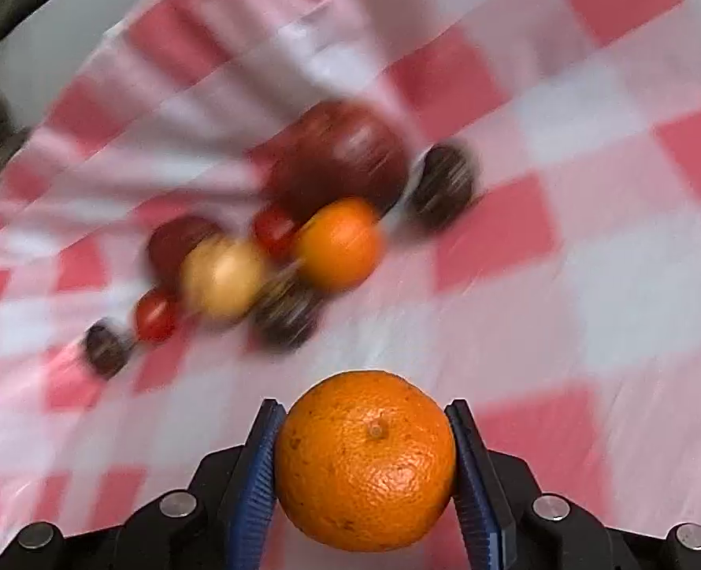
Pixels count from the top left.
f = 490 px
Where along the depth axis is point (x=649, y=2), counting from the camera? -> Depth: 17.5 centimetres.
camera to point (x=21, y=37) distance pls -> About 79.5 centimetres.
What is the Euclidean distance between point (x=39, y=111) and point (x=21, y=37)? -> 20.1 centimetres or so.
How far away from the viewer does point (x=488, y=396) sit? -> Depth: 15.2 centimetres.
